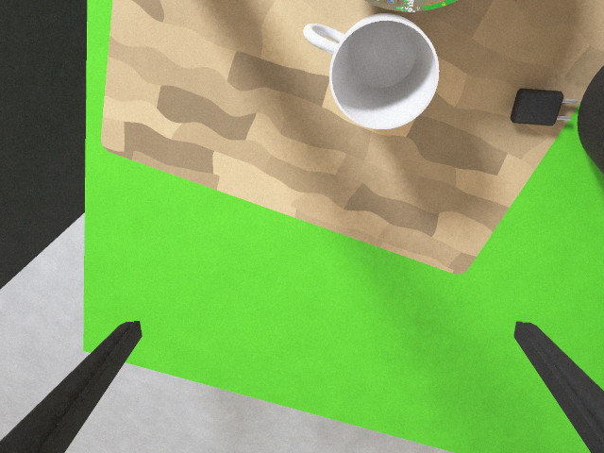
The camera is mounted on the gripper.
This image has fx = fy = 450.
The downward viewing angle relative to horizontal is 57 deg.
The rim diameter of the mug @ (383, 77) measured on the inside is 91 millimetres.
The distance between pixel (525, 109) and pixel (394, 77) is 145 millimetres.
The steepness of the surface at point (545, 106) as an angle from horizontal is 0 deg.
